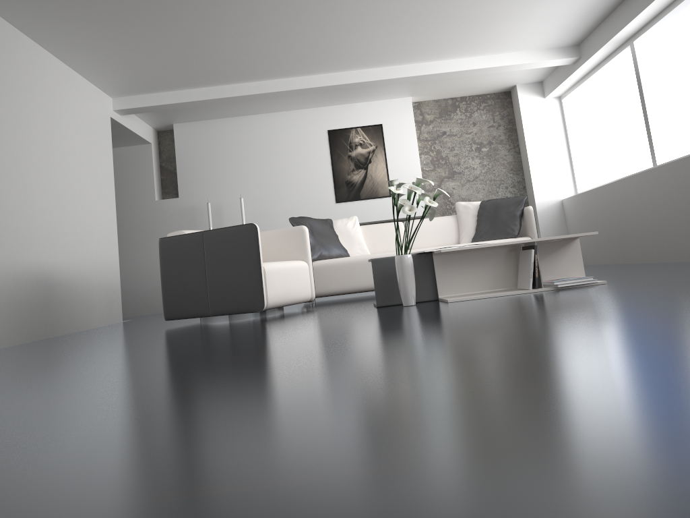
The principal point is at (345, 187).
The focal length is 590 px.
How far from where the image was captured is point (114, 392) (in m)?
1.58

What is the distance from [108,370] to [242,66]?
4569mm

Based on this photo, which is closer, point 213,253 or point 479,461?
point 479,461

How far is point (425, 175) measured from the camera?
822 cm

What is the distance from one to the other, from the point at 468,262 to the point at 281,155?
15.0ft

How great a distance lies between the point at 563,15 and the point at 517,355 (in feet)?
17.2

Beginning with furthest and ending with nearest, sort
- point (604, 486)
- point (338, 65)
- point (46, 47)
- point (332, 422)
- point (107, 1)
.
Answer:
point (338, 65)
point (46, 47)
point (107, 1)
point (332, 422)
point (604, 486)

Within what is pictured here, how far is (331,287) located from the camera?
5307 mm

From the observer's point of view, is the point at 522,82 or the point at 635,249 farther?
the point at 522,82

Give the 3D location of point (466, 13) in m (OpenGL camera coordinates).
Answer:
(1.14, 1.63, -5.55)

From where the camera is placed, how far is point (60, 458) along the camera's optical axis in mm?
965

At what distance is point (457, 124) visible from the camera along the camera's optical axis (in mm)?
8320

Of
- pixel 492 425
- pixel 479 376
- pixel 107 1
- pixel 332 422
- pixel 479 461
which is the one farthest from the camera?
pixel 107 1

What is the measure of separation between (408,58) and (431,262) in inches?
131

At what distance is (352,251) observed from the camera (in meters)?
5.80

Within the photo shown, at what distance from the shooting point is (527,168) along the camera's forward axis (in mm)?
8015

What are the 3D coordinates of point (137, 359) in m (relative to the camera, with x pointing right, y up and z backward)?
(-0.82, -0.68, -2.35)

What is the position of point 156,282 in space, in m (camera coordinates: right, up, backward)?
(-2.47, -1.24, -7.77)

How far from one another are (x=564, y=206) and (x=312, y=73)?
3758 millimetres

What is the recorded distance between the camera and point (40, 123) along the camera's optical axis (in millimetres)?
5032

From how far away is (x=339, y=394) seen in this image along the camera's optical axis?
3.98ft

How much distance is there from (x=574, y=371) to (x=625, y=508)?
2.16 feet

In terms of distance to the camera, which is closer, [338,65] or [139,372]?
[139,372]
